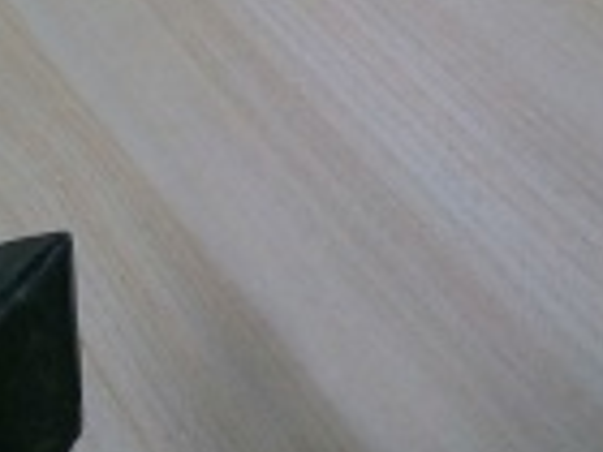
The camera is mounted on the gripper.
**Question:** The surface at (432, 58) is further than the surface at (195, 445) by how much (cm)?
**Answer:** ~2.4cm

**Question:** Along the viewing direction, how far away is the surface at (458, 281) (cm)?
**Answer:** ~13.6cm

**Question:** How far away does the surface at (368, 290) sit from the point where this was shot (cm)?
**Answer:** ~13.8cm

